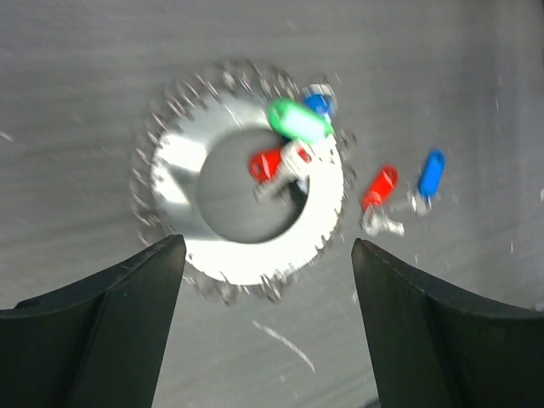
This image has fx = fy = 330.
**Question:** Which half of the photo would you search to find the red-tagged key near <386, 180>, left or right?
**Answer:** right

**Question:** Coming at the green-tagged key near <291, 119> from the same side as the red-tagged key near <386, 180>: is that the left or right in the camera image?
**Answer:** right

